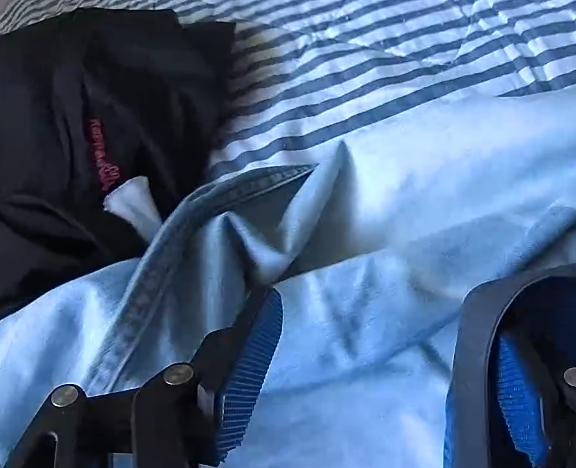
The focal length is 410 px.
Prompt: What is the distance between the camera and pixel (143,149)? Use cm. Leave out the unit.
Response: 23.4

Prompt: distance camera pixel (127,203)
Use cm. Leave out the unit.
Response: 22.3

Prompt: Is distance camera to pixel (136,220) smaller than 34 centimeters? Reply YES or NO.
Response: YES

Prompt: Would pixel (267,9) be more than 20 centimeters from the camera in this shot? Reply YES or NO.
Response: YES

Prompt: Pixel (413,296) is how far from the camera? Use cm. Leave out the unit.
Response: 15.0

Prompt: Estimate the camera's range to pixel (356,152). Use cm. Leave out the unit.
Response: 20.0

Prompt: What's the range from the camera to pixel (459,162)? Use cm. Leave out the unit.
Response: 18.1

